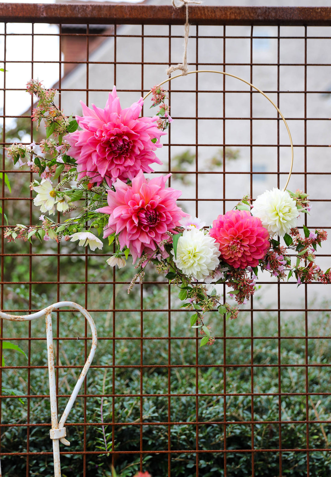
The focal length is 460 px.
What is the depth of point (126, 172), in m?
0.696
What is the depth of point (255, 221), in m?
0.696
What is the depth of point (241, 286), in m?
0.720
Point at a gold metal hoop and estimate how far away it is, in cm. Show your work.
Position in the image: (250, 85)
Opposite edges: (188, 71), (292, 141)
Apparent size = √((292 - 188)² + (141 - 71)²) = 125 px
Physical size ≈ 21.0 cm
Depth = focal length × physical size / apparent size = 460 × 21.0 / 125 = 77.3 cm
